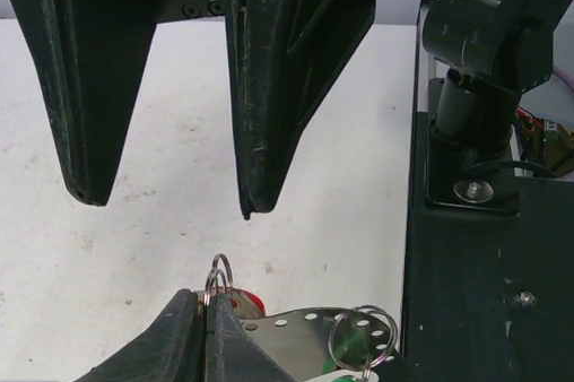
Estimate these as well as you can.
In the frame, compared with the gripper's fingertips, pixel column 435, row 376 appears lower.
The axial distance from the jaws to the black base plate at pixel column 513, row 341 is 71 mm.
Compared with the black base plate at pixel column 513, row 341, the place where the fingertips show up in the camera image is higher.
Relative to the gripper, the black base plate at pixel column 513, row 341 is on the right.
